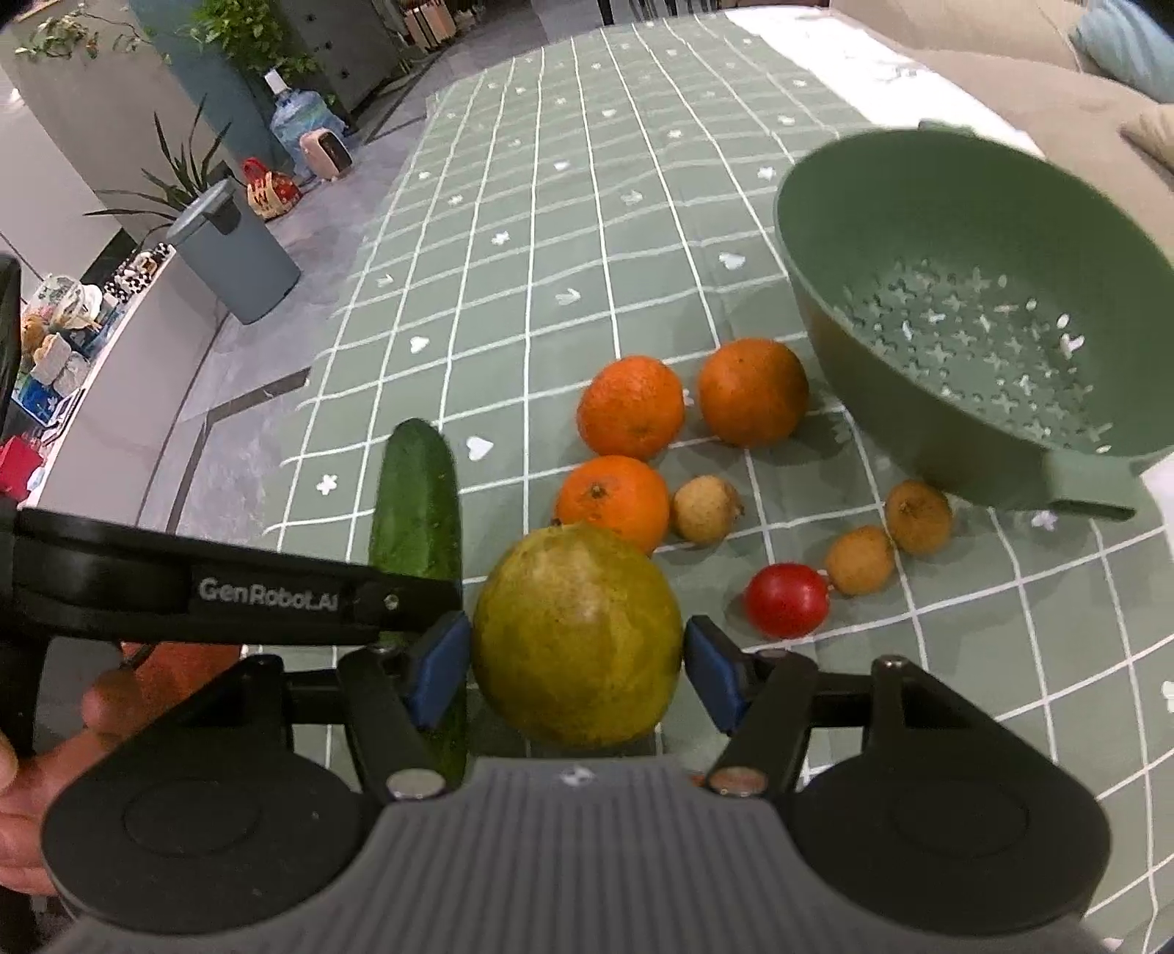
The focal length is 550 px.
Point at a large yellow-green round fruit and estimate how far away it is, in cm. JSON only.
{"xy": [577, 635], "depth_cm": 11.9}
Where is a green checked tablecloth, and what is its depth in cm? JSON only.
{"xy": [588, 221], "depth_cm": 34.3}
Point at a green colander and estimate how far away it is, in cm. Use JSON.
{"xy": [969, 323], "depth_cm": 21.7}
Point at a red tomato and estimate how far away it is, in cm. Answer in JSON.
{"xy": [787, 600], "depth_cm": 17.0}
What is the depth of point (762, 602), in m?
0.17
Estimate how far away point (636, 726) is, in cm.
12.4
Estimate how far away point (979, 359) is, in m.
0.21
